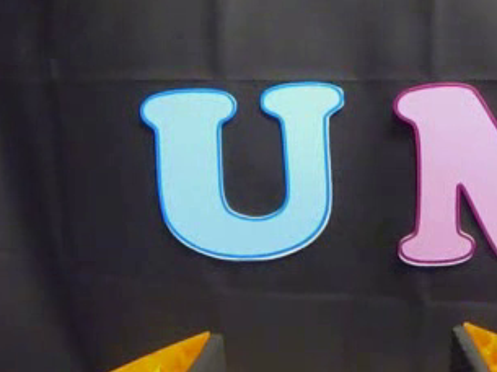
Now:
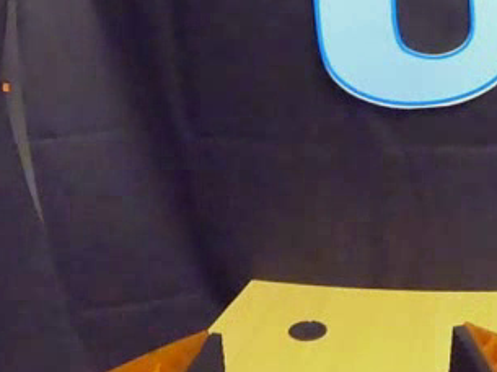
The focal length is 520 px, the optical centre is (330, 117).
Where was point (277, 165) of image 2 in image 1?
[133, 295]
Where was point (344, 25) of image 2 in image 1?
[181, 190]
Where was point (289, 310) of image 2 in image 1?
out of view
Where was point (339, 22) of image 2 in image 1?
[177, 187]
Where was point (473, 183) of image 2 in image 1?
[293, 322]
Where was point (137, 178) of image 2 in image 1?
[27, 293]
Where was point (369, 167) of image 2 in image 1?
[204, 303]
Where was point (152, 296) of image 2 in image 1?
out of view
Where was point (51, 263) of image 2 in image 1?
out of view
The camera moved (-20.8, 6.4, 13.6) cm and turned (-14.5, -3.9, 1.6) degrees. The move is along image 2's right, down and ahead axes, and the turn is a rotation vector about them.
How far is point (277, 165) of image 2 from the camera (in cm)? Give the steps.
Match in image 1: (133, 295)
Lens distortion: too large to triangulate
Estimated depth ≈ 80.2 cm
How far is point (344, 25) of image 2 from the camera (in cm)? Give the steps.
Match in image 1: (181, 190)
Lens distortion: too large to triangulate
Estimated depth ≈ 71.7 cm
